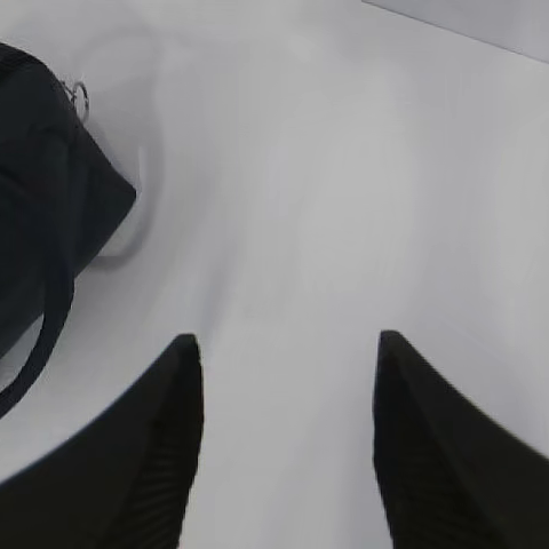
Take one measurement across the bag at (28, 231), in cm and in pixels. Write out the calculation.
True size ~ 20.3 cm
Opposite edges: (28, 55), (28, 389)
Size in pixels = 389 - 55 = 334 px
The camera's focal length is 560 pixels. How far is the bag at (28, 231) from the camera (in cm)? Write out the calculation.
Distance from the camera = focal length * true size / size in pixels = 560 * 20.3 / 334 = 34.0 cm
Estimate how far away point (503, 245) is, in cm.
47.9
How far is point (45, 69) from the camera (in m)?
0.32
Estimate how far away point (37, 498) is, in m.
0.07
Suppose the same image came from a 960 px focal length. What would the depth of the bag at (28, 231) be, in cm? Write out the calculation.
Distance from the camera = focal length * true size / size in pixels = 960 * 20.3 / 334 = 58.3 cm
